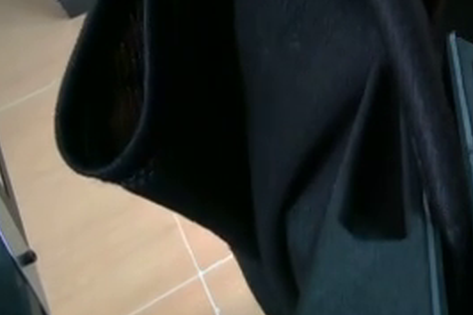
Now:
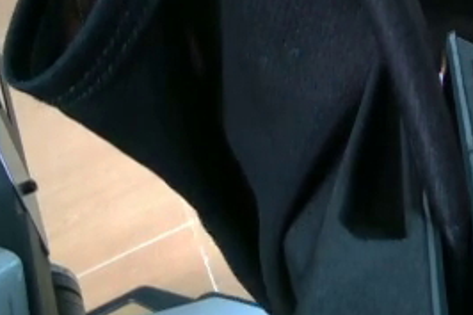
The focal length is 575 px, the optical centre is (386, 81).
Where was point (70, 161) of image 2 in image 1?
[75, 223]
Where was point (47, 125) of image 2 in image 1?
[49, 191]
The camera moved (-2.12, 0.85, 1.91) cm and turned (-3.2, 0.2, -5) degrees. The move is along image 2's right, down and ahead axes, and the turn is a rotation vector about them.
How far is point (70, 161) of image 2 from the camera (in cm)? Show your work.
Match in image 1: (75, 223)
Lens distortion: small
Without the rotation = (75, 223) rotated by (3.2, -0.2, 5) degrees = (66, 162)
Disparity in x = 66 - 70 = -4 px, too small to triangulate
Estimated depth ~ 137.6 cm
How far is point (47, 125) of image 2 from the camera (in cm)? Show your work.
Match in image 1: (49, 191)
Lens distortion: small
Without the rotation = (49, 191) rotated by (3.2, -0.2, 5) degrees = (42, 129)
Disparity in x = 42 - 47 = -5 px, too small to triangulate
Estimated depth ~ 143.6 cm
